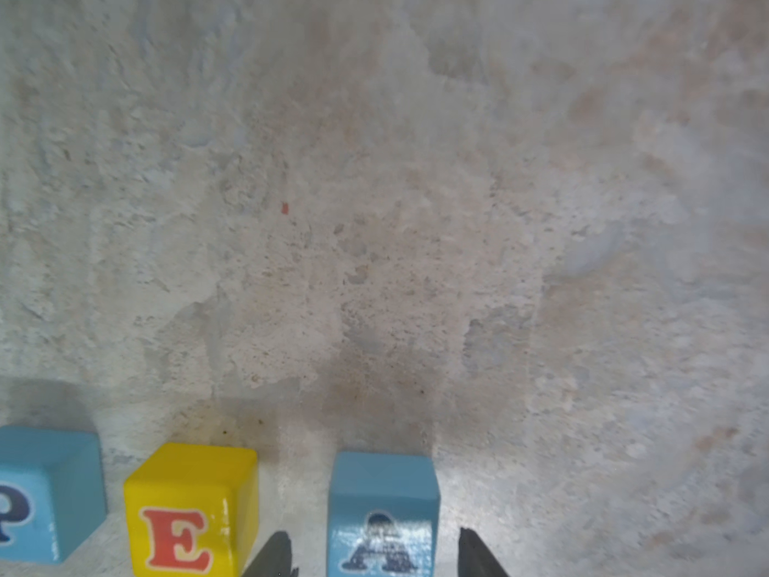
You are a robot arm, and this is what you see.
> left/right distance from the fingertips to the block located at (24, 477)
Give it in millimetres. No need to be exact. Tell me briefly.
89 mm to the left.
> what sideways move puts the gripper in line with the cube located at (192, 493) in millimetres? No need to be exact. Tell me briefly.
About 47 mm to the left, I think.
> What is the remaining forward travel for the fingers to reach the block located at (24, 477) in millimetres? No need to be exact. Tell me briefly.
About 6 mm.
